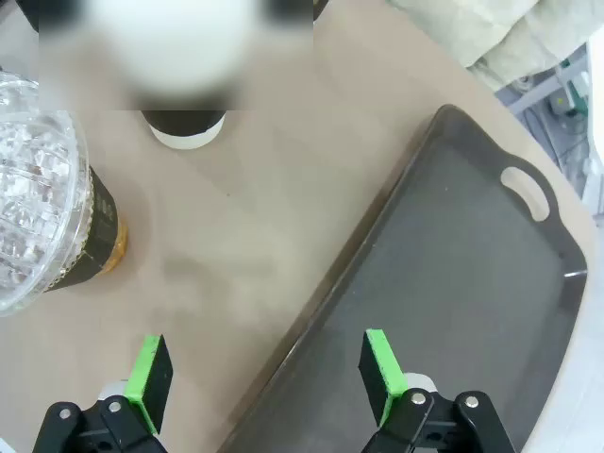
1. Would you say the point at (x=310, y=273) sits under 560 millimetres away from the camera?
Yes.
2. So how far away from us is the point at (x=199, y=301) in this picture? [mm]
235 millimetres.
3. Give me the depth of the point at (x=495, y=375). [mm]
288 millimetres.
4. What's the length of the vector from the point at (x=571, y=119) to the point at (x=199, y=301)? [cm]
281.0 centimetres.
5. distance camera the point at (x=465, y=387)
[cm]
27.7 centimetres.
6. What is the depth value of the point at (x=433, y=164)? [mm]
302 millimetres.
